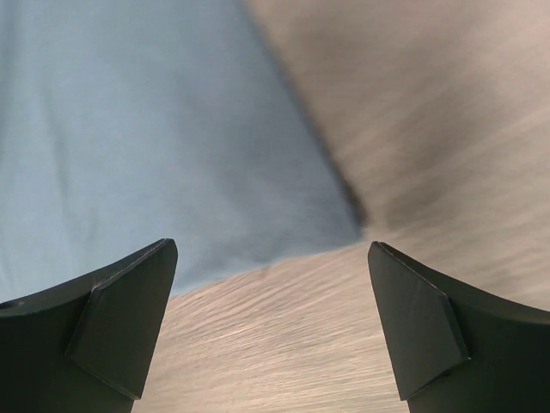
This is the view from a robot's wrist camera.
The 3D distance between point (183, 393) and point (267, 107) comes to 30.9 centimeters.
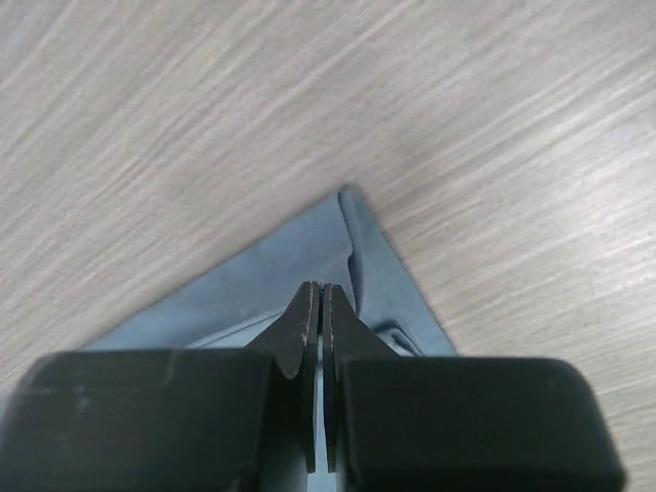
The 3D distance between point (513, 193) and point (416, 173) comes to 4.9 centimeters.
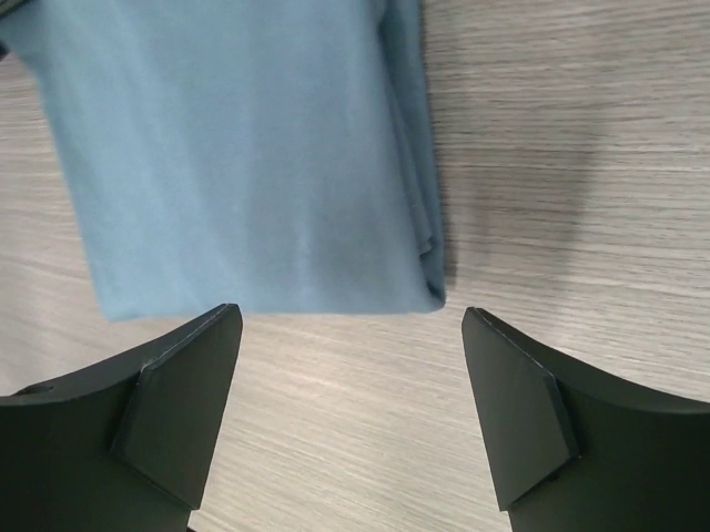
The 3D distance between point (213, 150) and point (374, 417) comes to 17.7 centimeters.
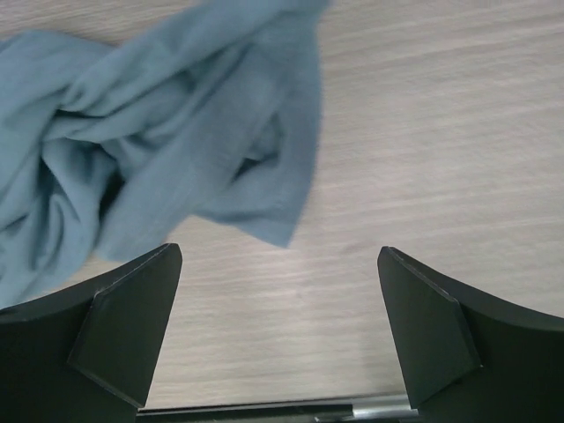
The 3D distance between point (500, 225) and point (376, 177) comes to 10.5 centimeters.
